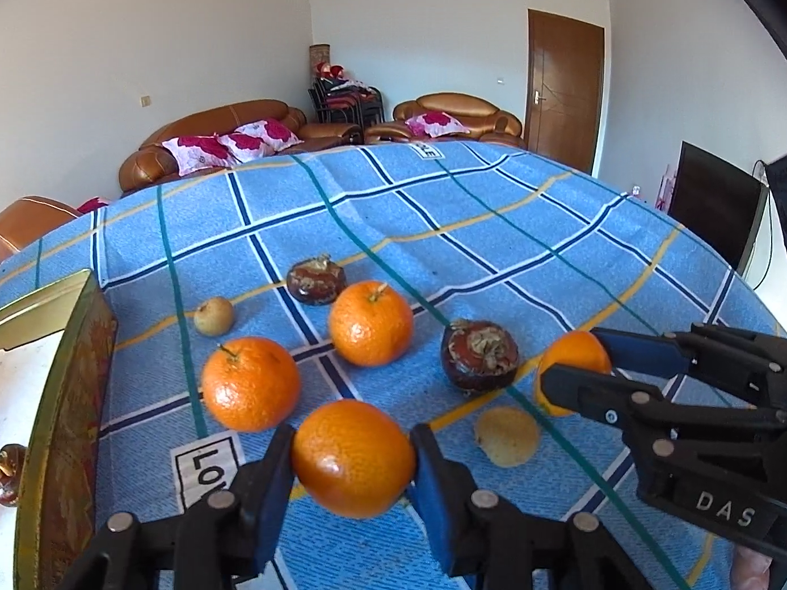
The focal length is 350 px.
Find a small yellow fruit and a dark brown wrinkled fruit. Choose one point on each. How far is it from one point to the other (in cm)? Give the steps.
Small yellow fruit: at (213, 317), depth: about 20.7 cm
Dark brown wrinkled fruit: at (480, 355), depth: about 16.3 cm
Difference across the image: about 15.3 cm
Depth difference = 20.7 - 16.3 = 4.4 cm
Straight-line distance = sqrt(difference across the image^2 + depth difference^2) = sqrt(15.3^2 + 4.4^2) = 15.9 cm
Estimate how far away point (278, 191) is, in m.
0.306
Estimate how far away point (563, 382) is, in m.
0.120
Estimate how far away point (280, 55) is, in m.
2.736
